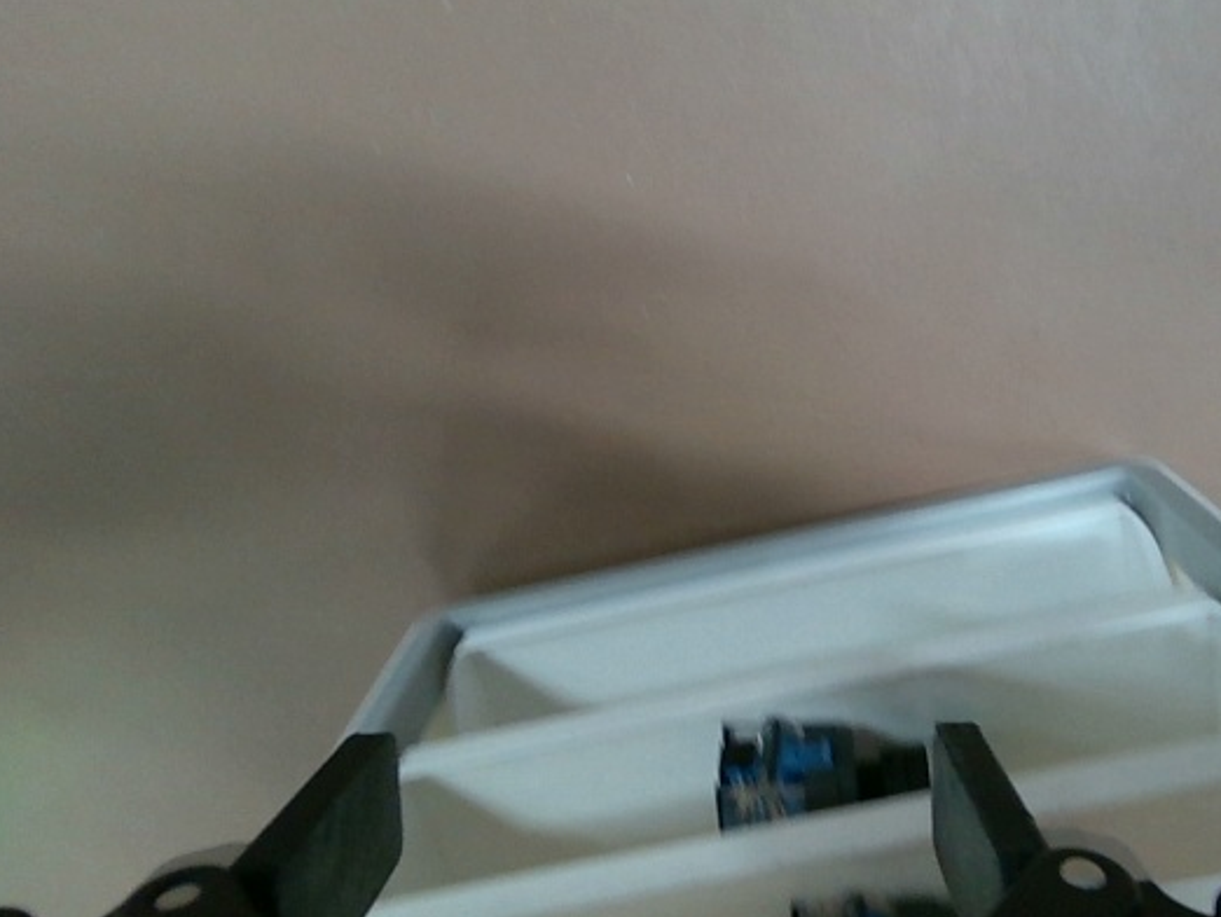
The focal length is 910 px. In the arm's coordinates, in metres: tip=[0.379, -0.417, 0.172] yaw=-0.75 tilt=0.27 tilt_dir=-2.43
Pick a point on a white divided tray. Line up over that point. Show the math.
White divided tray: at (1077, 667)
Going straight down, the gripper lands at: (712, 409)
Gap right in the image ≈ 0.106 m
Gap up in the image ≈ -0.045 m
Image right, in the arm's axes = (cos(yaw), sin(yaw)) = (cos(-0.75), sin(-0.75)) = (0.732, -0.682)
Image up, in the arm's axes = (-sin(yaw), cos(yaw)) = (0.682, 0.732)
Move = gap right × image right + gap up × image up = 0.106 × (0.732, -0.682) + (-0.045) × (0.682, 0.732) = (0.047, -0.105) m
New position = tip + move = (0.379, -0.417) + (0.047, -0.105) = (0.426, -0.522) m
Length of the move = √(0.047² + (-0.105)²) = 0.115 m
Lined up before the move (within 0.02 m)? 0.115 ≥ 0.02, so no
